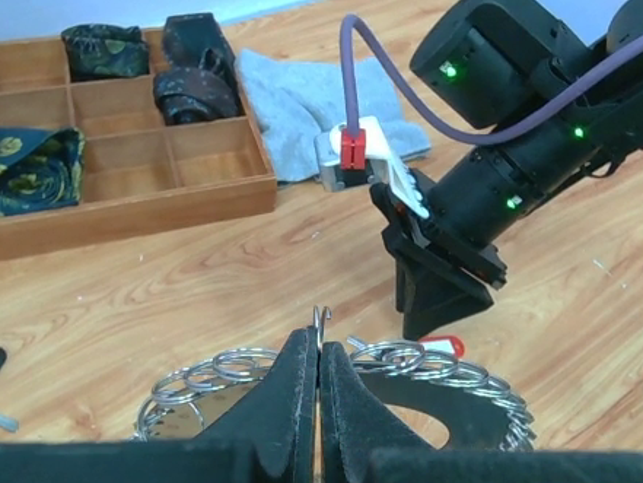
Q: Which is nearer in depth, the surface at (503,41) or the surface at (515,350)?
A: The surface at (503,41).
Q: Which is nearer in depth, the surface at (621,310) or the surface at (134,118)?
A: The surface at (621,310).
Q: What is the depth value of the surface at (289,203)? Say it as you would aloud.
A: Fifty-eight centimetres.
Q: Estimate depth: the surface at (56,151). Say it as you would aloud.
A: Fifty-three centimetres.
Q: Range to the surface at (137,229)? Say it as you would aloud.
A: Fifty-three centimetres.
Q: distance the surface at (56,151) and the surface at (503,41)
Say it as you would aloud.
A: Forty centimetres.
